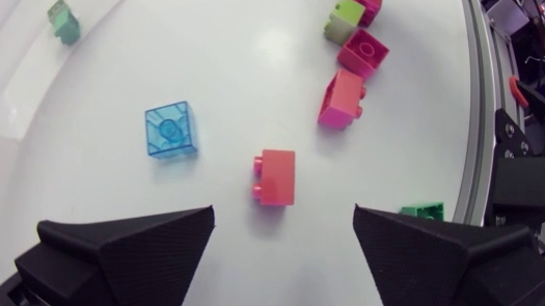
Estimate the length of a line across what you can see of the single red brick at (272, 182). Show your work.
Physical size ≈ 3.2 cm
Opposite edges: (272, 206), (274, 150)
Size in the image = √((274 - 272)² + (206 - 150)²) = 56 px
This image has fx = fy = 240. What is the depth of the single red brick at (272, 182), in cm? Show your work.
Distance from the camera = focal length · physical size / size in the image = 240 · 3.2 / 56 = 13.7 cm
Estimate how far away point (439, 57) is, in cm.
20.9
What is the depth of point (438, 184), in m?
0.180
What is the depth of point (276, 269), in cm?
15.2
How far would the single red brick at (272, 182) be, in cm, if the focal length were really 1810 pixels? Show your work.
Distance from the camera = focal length · physical size / size in the image = 1810 · 3.2 / 56 = 103.4 cm
